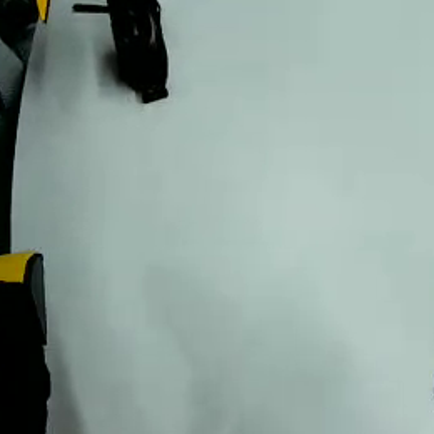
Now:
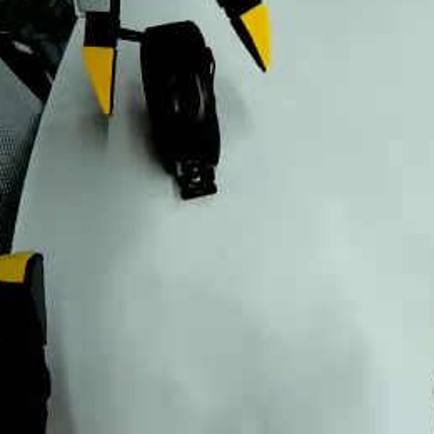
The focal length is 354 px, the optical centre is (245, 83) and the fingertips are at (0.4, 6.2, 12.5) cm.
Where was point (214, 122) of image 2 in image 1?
[163, 48]
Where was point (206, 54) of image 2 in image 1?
[154, 1]
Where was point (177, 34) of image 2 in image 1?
out of view
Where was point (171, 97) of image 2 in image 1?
[131, 25]
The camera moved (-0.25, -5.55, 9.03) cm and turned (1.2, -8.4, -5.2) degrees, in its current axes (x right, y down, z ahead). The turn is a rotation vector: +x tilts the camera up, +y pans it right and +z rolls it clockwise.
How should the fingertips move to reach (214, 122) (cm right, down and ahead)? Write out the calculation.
Same point in image 1: (163, 48)
Lens distortion: small
Corrected for the turn = (163, 48) rotated by (-1.2, 8.4, 5.2) degrees = (219, 51)
Parallax in y = 51 - 122 = -71 px
Pixels from centre = 51 - 83 = -32 px
Depth = (focal length * move down - pixels from centre * move ahead) / parallax = (354 * (-5.55) - (-32) * 9.03) / (-71) = (-1964.7 - (-288.96)) / (-71) = -1675.74 / (-71) = 23.6 cm
Right of the camera = (x - centre x) * depth / focal length = (214 - 245) * 23.6 / 354 = -2.1 cm
Down from the camera = (y - centre y) * depth / focal length = (122 - 83) * 23.6 / 354 = 2.6 cm
From the fingertips = (right, down, depth) - fingertips = (-2.1, 2.6, 23.6) - (0.4, 6.2, 12.5) = (-2.5, -3.6, 11.1) cm
Between the fingers? no
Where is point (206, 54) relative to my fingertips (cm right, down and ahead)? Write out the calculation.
Same point in image 1: (154, 1)
Lens distortion: too large to triangulate
Depth ~ 24.0 cm
Right of the camera = (x - centre x) * depth / focal length = (206 - 245) * 24.0 / 354 = -2.6 cm
Down from the camera = (y - centre y) * depth / focal length = (54 - 83) * 24.0 / 354 = -2.0 cm
From the fingertips = (right, down, depth) - fingertips = (-2.6, -2.0, 24.0) - (0.4, 6.2, 12.5) = (-3.0, -8.2, 11.5) cm
Between the fingers? no
